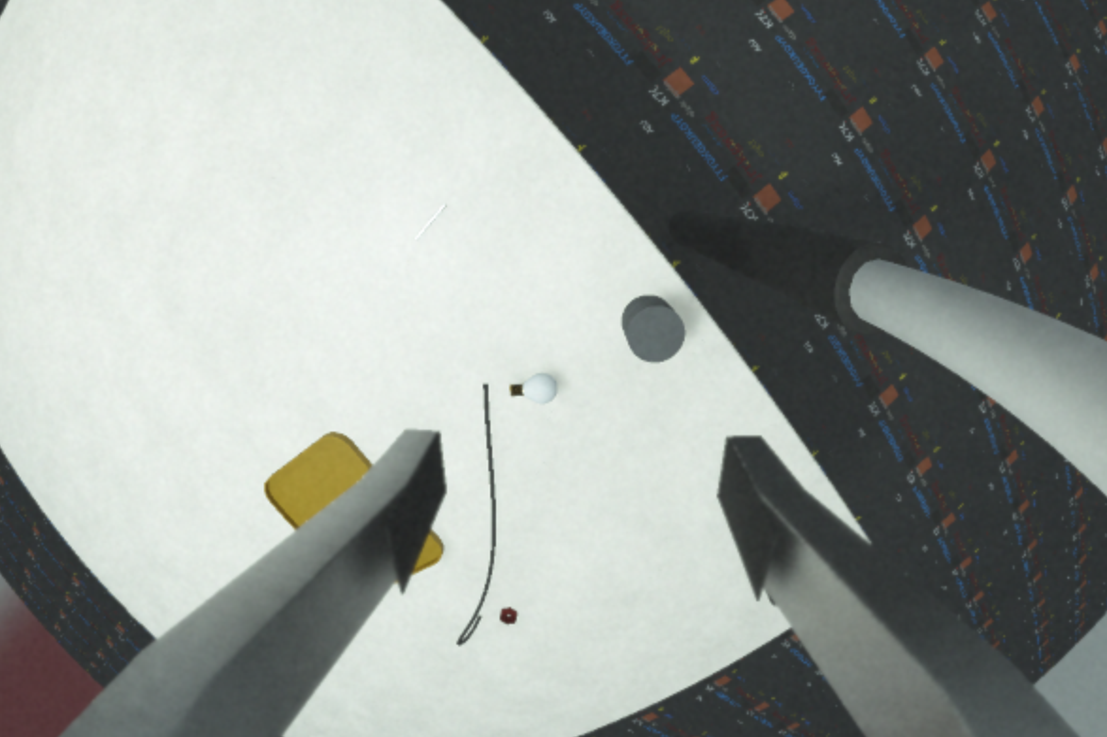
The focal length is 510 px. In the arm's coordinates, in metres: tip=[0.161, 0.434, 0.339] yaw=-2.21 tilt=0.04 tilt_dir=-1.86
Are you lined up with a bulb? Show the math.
Bulb: pixel (536, 389)
Where the gripper would land: (571, 266)
Gap right in the image: about -0.028 m
Gap up in the image: about -0.101 m
Image right, in the arm's axes = (cos(yaw), sin(yaw)) = (cos(-2.21), sin(-2.21)) = (-0.597, -0.803)
Image up, in the arm's axes = (-sin(yaw), cos(yaw)) = (0.803, -0.597)
Move = gap right * image right + gap up * image up = -0.028 * (-0.597, -0.803) + (-0.101) * (0.803, -0.597) = (-0.064, 0.083) m
Target = tip + move = (0.161, 0.434) + (-0.064, 0.083) = (0.097, 0.517) m
Distance to move = sqrt((-0.064)^2 + 0.083^2) = 0.105 m
Lined up (within 0.02 m)? 0.105 >= 0.02, so no
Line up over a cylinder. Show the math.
Cylinder: pixel (653, 328)
Where the gripper would land: (571, 266)
Gap right in the image: about 0.065 m
Gap up in the image: about -0.042 m
Image right, in the arm's axes = (cos(yaw), sin(yaw)) = (cos(-2.21), sin(-2.21)) = (-0.597, -0.803)
Image up, in the arm's axes = (-sin(yaw), cos(yaw)) = (0.803, -0.597)
Move = gap right * image right + gap up * image up = 0.065 * (-0.597, -0.803) + (-0.042) * (0.803, -0.597) = (-0.073, -0.027) m
Target = tip + move = (0.161, 0.434) + (-0.073, -0.027) = (0.088, 0.407) m
Distance to move = sqrt((-0.073)^2 + (-0.027)^2) = 0.078 m
Lined up before moving (within 0.02 m)? 0.078 >= 0.02, so no
